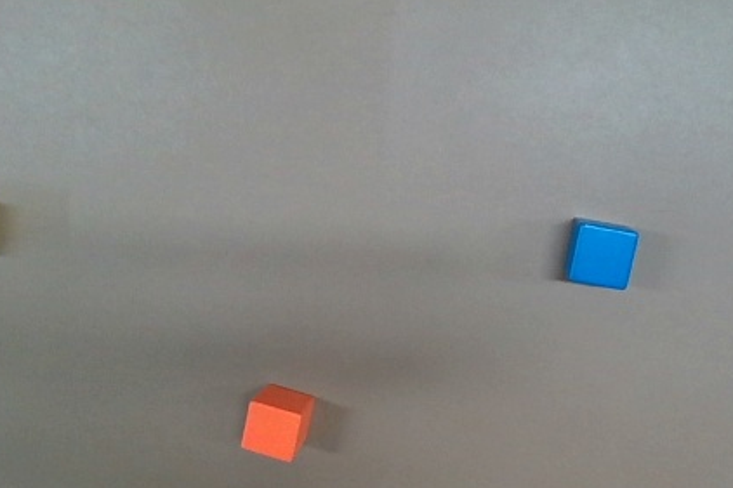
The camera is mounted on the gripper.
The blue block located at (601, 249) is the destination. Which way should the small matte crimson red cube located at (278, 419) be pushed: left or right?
right
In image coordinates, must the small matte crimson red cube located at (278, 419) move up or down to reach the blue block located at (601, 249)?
up
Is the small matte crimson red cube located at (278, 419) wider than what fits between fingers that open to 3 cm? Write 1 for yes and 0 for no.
1
